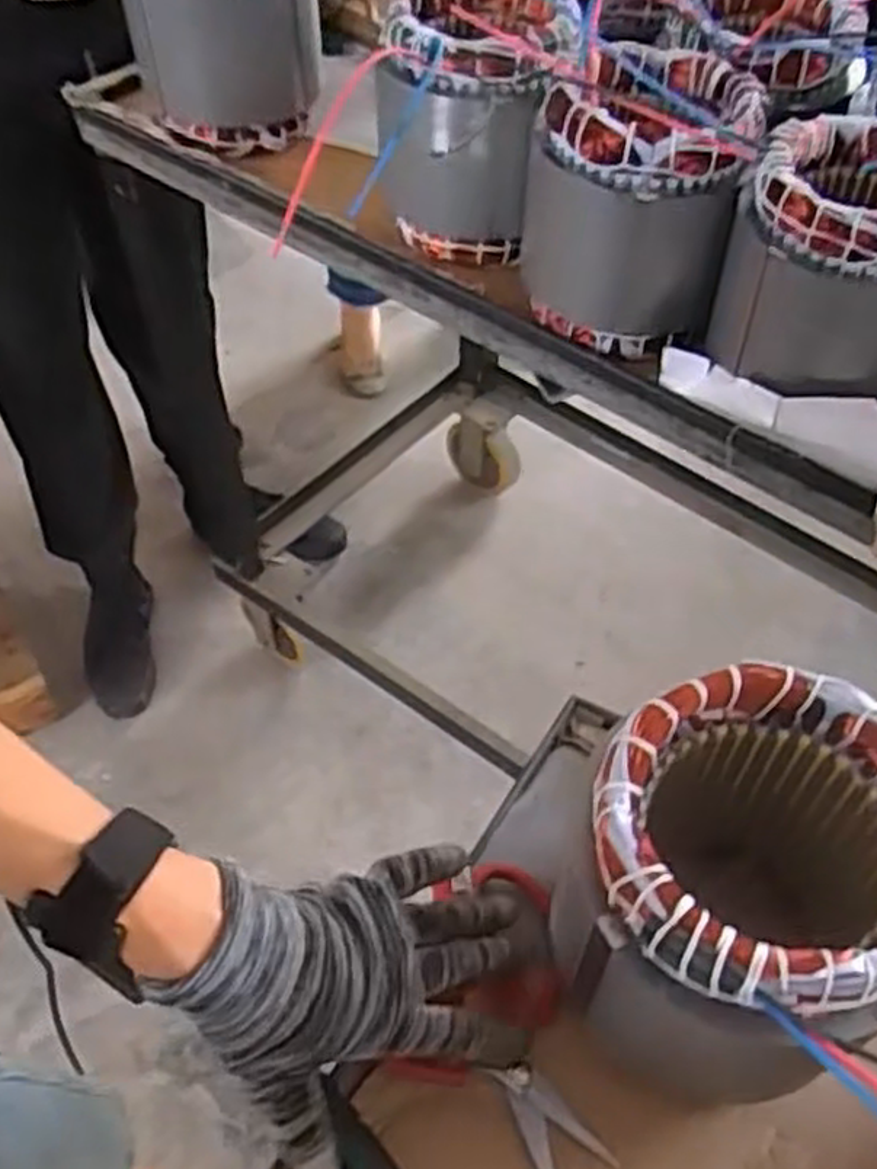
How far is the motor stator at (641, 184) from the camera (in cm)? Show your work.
Edge pixels: (639, 47), (639, 355)
Actual size ≈ 22.1 cm
Size in the image = 355 - 47 = 308 px
Focal length ≈ 1010 px
Distance from the camera = focal length * actual size / size in the image = 1010 * 22.1 / 308 = 72.5 cm
